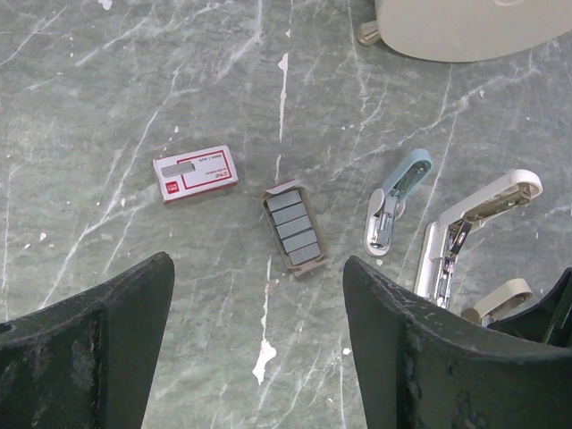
> Tell me if the open tray at (294, 230) is nearer to the camera than 200 millimetres. (yes/no)
No.
> I'd like the distance from the camera to pixel (84, 359). (Unit: millimetres) A rough figure will do. Spell it out.
Seventy-eight millimetres.
> What's the depth to the red-and-white staple box at (195, 173)? (Unit: millimetres) A rough figure will do. Spell it out.
Three hundred thirty-seven millimetres.
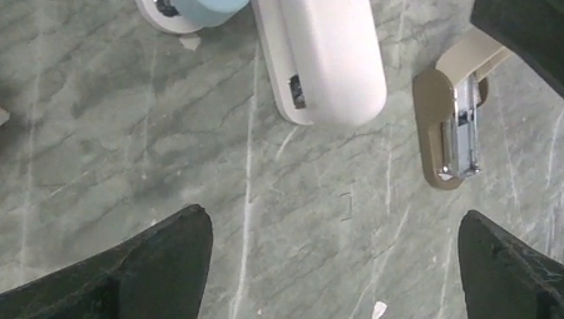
> Tell me if pixel (513, 64) is nearer to the camera than 120 millimetres. (yes/no)
No.
> I'd like the distance from the camera to pixel (372, 110). (Unit: millimetres) A rough figure will do. Spell it out.
One hundred ninety-seven millimetres.
> What's the depth to pixel (491, 158)? (Unit: millimetres) A rough figure will do. Spell it out.
Three hundred millimetres.
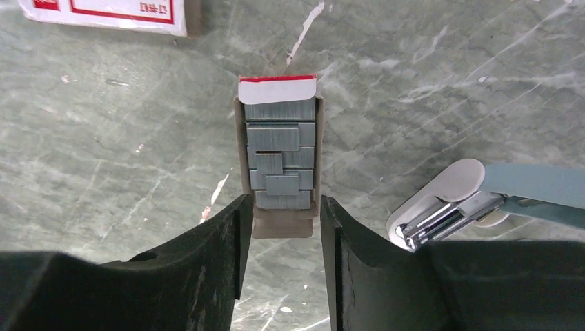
> Tell me if the white stapler at (441, 207) is nearer to the camera than 400 millimetres. (yes/no)
Yes.
> I'd like the distance from the camera to the staples at (279, 162). (Unit: millimetres) A rough figure will do. Spell it out.
One hundred forty-five millimetres.
> What's the depth to pixel (84, 72)? (Unit: millimetres) A rough figure will do. Spell it out.
One hundred forty-seven millimetres.
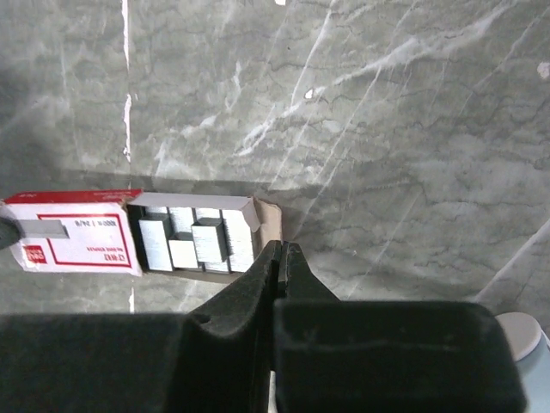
> Tell me if the inner tray at (269, 220) is nearer to the camera than 80 millimetres. (yes/no)
No.
> I'd like the distance from the camera to pixel (116, 84). (Unit: millimetres) A rough figure will do. Spell it out.
One hundred seventy-three millimetres.
> What's the depth to pixel (185, 51)? (Unit: millimetres) A rough figure will do. Spell it out.
One hundred fifty-six millimetres.
